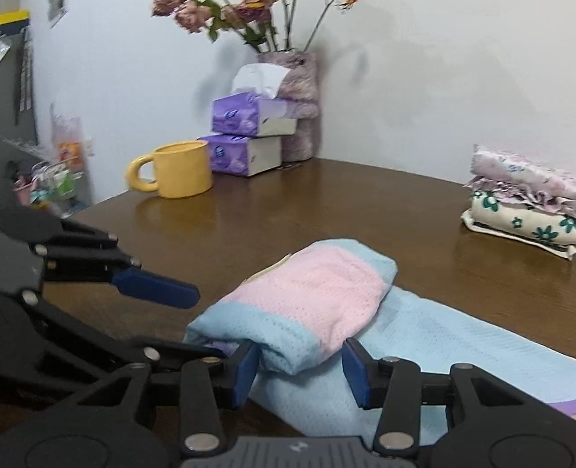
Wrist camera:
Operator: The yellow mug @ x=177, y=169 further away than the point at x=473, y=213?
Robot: Yep.
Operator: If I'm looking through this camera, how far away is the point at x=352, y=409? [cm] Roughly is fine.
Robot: 15 cm.
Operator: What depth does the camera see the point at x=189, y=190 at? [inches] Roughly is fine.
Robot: 20 in.
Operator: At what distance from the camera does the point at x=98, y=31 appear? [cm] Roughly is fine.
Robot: 115 cm.
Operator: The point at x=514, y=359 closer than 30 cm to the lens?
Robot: Yep.
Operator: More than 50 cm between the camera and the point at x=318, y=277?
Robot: Nope.
